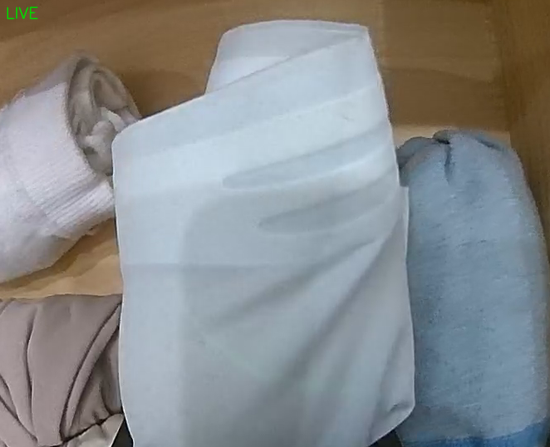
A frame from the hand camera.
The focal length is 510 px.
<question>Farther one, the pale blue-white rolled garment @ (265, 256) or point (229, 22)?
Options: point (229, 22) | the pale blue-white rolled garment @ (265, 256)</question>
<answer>point (229, 22)</answer>
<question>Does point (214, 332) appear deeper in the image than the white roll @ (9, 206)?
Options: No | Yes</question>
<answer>No</answer>
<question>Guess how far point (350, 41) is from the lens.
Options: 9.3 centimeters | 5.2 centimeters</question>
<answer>9.3 centimeters</answer>
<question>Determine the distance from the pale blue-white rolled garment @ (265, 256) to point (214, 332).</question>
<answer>1.6 centimeters</answer>
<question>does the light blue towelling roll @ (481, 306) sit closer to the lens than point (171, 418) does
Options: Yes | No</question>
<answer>No</answer>
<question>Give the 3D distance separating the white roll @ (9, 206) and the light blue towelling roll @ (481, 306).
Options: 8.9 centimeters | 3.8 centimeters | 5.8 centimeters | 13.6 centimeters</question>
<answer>13.6 centimeters</answer>
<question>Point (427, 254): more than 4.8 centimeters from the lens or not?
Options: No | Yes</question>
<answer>Yes</answer>
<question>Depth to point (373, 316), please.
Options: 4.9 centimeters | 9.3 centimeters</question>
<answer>9.3 centimeters</answer>
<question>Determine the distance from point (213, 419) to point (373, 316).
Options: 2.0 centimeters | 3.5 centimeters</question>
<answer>3.5 centimeters</answer>
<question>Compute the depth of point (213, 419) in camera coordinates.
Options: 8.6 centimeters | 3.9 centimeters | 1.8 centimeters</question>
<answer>8.6 centimeters</answer>
